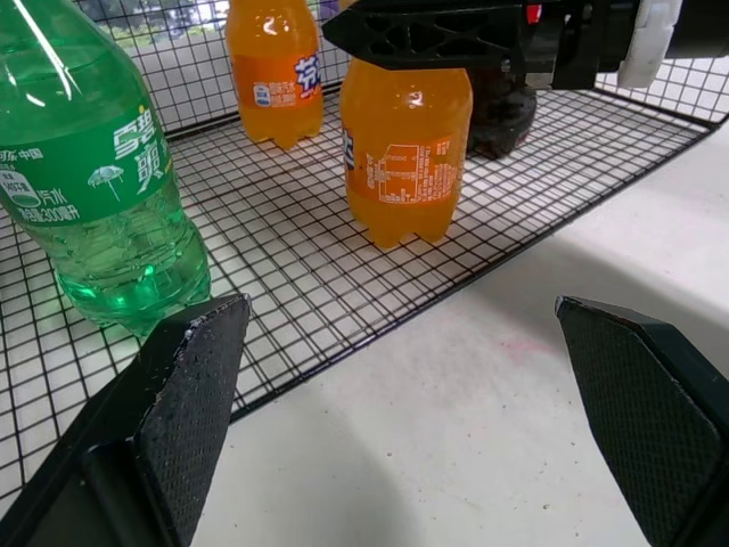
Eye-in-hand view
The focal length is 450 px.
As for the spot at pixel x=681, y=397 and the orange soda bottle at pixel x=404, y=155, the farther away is the orange soda bottle at pixel x=404, y=155.
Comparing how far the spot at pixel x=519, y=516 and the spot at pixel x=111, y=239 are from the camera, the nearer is the spot at pixel x=519, y=516.
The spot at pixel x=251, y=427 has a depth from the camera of 6.7 in.
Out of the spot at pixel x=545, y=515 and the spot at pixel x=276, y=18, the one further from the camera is the spot at pixel x=276, y=18.
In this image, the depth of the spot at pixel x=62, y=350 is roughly 7.9 in.
